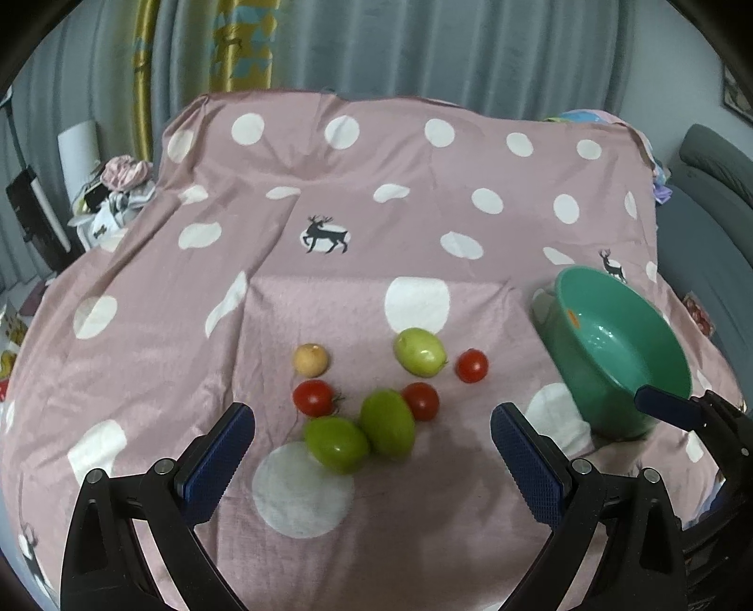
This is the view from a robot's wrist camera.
Operator: Does the green fruit at (419, 351) fit in 2.4 centimetres of space side to side?
Robot: no
Operator: Find the distance between the green bowl at (607, 342) and the camera. I need it in cm.
Robot: 28.7 centimetres
Operator: How far apart, point to point, are the green bowl at (607, 342) and the spotted cloth at (330, 221)? I need it in cm.
Robot: 42.5 centimetres
Operator: For the spotted cloth at (330, 221) and the green fruit at (419, 351), which is farther from the camera?
Robot: the spotted cloth
